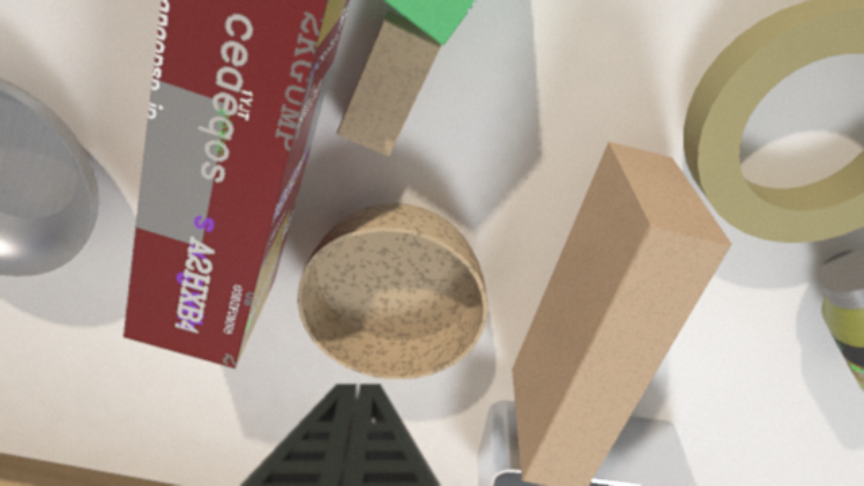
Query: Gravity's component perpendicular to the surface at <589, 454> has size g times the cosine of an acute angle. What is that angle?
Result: 0 degrees
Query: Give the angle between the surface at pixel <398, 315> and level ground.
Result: 0 degrees
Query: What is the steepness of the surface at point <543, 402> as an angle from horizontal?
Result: 90 degrees
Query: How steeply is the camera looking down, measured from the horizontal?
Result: 58 degrees
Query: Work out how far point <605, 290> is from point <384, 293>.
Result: 13.7 centimetres
